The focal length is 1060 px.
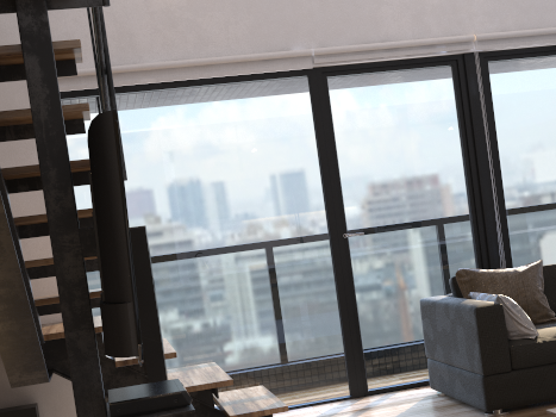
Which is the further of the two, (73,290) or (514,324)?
(514,324)

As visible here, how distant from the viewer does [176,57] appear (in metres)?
6.34

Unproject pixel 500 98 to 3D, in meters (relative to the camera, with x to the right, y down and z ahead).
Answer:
(1.43, -0.71, 6.75)

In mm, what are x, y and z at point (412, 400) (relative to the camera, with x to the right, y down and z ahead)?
(788, 1130, 6113)

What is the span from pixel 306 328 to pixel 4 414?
181cm

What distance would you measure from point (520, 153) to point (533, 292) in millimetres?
1186

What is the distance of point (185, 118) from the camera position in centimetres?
640

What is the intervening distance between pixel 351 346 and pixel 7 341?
2346mm

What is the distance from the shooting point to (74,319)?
3.68 meters

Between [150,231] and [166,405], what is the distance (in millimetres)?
2834

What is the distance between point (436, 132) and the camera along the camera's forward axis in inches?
263

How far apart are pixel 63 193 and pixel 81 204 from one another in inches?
104

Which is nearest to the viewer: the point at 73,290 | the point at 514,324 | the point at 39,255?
the point at 73,290

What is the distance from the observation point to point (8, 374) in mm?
5095

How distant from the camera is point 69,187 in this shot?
3691 mm

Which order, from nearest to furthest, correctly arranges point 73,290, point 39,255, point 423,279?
point 73,290, point 39,255, point 423,279

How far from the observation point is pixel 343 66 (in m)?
6.55

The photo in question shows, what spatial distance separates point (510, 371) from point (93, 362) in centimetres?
250

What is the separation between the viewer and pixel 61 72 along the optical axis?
4.01 meters

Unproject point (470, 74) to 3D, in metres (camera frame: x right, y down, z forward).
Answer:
(1.22, -0.85, 6.67)

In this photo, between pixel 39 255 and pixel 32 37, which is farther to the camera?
pixel 39 255

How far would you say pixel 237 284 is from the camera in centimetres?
641

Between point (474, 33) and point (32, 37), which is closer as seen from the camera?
point (32, 37)
